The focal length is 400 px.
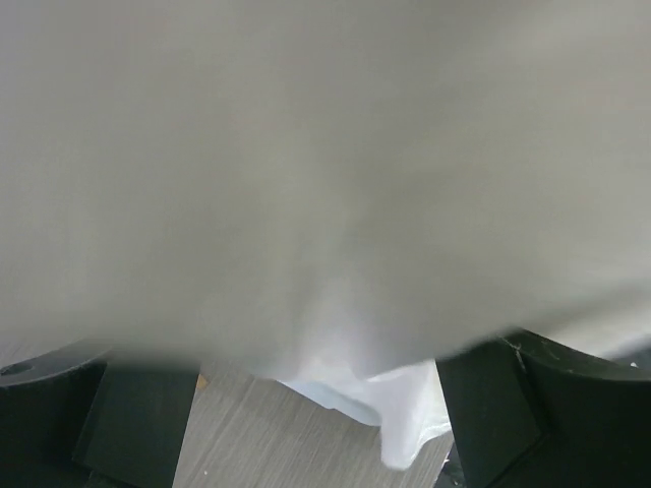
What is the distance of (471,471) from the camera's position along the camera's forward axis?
10.6cm

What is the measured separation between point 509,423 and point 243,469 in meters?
0.427

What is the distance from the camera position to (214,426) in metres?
0.458

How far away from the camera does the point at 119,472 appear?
0.276ft

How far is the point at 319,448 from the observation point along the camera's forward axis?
1.419 ft

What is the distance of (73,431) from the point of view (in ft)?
0.223

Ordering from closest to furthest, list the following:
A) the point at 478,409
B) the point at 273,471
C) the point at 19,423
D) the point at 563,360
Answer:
the point at 19,423 → the point at 563,360 → the point at 478,409 → the point at 273,471

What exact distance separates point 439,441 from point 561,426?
1.322ft

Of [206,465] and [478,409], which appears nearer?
[478,409]

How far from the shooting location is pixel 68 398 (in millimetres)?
66

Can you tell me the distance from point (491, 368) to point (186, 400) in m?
0.090

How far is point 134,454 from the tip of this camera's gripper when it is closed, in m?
0.077

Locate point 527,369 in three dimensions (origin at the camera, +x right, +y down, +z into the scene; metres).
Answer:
(0.040, 0.025, 0.079)

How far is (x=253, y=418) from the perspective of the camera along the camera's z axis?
0.455m

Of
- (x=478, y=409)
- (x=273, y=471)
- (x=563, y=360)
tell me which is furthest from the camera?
(x=273, y=471)

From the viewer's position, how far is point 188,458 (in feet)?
1.470

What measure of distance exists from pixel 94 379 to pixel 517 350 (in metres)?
0.085

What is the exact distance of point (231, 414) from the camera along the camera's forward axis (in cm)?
46.1

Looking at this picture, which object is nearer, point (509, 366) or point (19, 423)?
point (19, 423)

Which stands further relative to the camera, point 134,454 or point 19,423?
point 134,454

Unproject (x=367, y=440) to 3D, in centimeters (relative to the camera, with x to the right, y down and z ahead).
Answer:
(4.4, 21.0, 42.9)

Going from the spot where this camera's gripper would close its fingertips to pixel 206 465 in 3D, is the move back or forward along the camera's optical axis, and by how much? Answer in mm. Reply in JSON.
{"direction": "forward", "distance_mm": 293}

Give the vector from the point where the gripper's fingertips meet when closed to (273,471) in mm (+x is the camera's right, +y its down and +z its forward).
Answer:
(-55, 226, 281)

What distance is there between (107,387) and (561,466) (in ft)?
0.284

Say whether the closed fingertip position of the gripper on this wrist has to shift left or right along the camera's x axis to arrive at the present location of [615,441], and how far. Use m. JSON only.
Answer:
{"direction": "right", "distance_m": 0.046}

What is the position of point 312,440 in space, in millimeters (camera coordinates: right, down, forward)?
(-15, 214, 437)

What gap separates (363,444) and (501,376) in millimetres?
387
